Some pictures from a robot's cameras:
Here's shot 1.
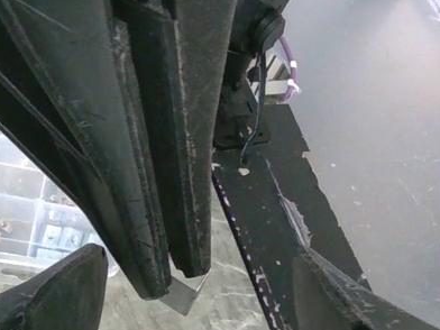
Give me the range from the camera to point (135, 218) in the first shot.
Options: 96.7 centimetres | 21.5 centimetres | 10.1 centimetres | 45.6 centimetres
10.1 centimetres
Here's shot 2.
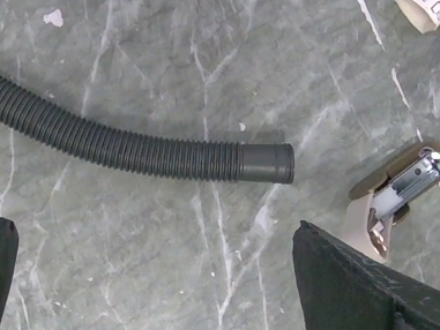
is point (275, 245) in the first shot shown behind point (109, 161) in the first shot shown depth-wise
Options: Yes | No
Yes
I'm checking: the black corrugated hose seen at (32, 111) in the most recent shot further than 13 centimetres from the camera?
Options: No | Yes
Yes
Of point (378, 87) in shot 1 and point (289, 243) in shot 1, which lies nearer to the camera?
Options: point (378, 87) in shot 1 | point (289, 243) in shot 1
point (289, 243) in shot 1
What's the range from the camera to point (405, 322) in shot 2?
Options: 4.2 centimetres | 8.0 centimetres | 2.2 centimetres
8.0 centimetres
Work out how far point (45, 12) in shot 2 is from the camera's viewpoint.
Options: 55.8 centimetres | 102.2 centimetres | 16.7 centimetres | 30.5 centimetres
30.5 centimetres
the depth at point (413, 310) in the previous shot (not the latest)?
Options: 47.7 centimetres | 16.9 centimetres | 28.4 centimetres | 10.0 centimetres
47.7 centimetres
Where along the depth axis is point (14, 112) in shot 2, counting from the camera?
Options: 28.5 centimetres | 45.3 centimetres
28.5 centimetres
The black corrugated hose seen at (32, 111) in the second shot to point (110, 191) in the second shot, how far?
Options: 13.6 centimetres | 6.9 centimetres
6.9 centimetres
